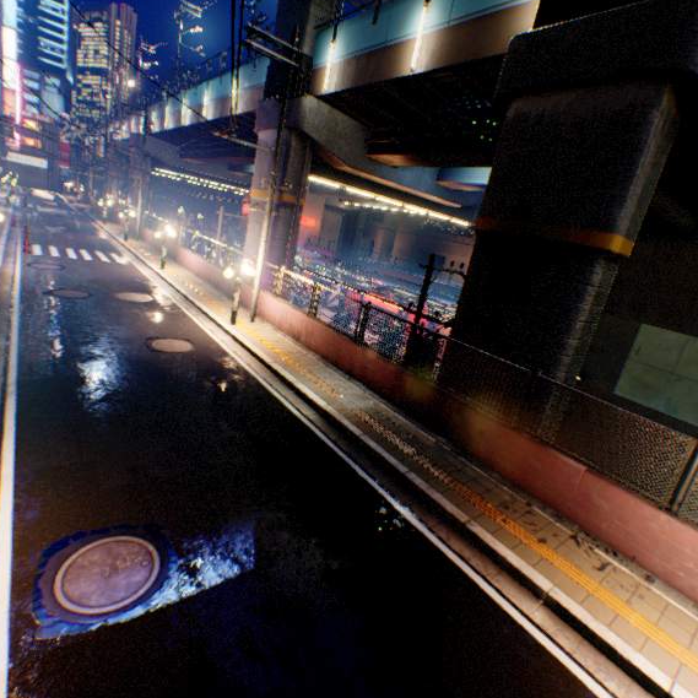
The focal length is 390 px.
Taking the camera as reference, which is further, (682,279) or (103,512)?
(682,279)

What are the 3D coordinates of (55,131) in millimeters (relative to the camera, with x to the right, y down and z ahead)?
(-53957, -40054, 69963)

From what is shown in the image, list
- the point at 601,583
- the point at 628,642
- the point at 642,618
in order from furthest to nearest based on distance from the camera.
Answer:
1. the point at 601,583
2. the point at 642,618
3. the point at 628,642

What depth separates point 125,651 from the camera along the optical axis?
154 inches

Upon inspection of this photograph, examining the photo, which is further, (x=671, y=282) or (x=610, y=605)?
(x=671, y=282)

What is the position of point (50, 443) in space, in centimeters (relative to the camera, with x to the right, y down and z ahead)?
(-492, 154, 648)

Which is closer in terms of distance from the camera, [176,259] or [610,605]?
[610,605]

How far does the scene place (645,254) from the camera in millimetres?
15183

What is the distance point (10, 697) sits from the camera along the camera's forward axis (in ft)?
11.2

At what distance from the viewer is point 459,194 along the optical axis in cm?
2429

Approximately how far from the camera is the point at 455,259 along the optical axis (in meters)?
60.0

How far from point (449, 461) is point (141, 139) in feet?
150

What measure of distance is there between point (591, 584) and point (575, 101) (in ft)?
29.6

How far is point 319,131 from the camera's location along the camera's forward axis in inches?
680

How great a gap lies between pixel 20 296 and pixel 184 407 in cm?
935

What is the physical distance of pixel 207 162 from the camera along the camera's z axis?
128ft

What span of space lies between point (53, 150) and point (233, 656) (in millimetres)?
94503

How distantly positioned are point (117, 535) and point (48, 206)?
53.9 meters

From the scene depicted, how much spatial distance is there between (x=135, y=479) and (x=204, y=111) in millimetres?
28855

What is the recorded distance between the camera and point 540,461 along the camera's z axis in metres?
7.45

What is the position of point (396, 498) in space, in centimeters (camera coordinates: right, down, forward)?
(84, 262, 705)

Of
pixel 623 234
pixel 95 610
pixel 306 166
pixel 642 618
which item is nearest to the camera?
pixel 95 610

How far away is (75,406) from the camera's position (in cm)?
763
